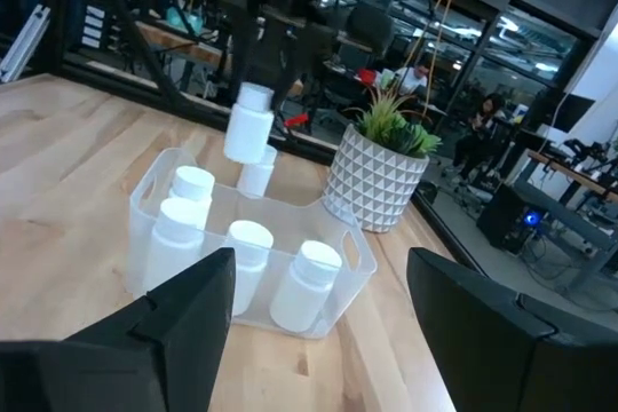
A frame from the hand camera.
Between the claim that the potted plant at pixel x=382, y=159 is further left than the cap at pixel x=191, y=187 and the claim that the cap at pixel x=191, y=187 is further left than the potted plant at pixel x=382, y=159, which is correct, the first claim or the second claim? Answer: the second claim
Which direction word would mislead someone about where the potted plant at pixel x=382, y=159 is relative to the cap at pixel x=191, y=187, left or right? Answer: left
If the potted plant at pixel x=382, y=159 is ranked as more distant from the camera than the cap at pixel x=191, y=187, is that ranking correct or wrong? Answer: correct
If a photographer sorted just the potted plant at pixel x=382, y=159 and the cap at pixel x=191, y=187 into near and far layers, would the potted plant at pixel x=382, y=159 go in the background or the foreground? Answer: the background
